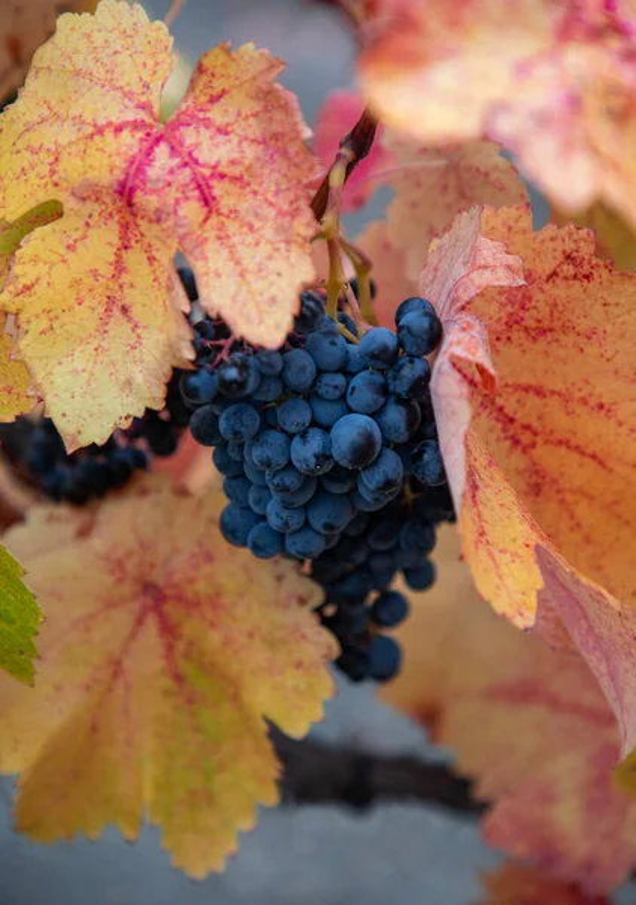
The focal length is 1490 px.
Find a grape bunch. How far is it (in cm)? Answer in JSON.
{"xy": [329, 460], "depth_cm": 41.0}
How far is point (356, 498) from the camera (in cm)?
42.2
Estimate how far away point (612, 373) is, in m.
0.43
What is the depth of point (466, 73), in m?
0.36
